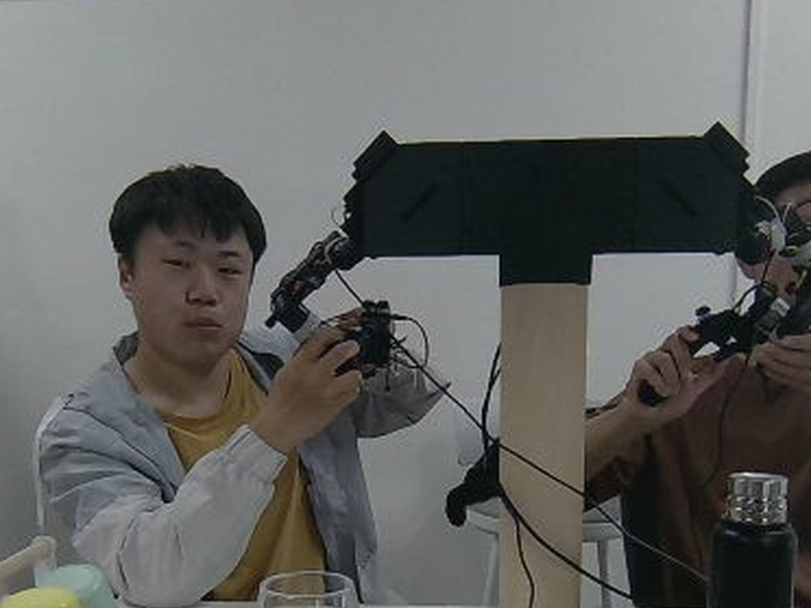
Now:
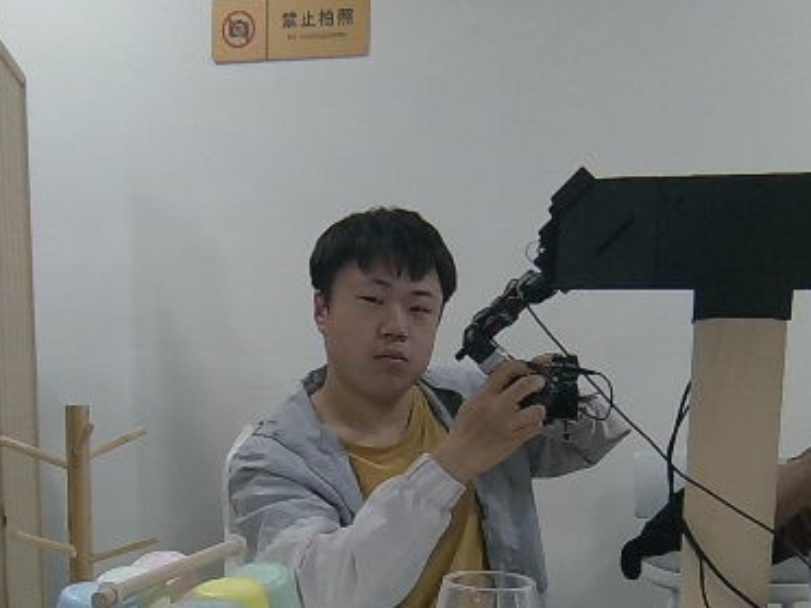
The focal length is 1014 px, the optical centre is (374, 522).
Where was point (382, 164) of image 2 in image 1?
[183, 111]
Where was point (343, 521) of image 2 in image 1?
[165, 497]
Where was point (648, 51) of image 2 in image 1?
out of view
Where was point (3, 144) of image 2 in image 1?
out of view
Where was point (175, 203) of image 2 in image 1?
out of view
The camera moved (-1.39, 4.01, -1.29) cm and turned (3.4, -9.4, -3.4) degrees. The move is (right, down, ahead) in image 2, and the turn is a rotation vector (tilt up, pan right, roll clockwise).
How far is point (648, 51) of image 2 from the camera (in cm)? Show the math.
Same point in image 1: out of view, so can't triangulate
Depth ≈ 229.9 cm
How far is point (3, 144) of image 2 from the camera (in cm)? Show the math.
Same point in image 1: out of view, so can't triangulate
Depth ≈ 192.1 cm
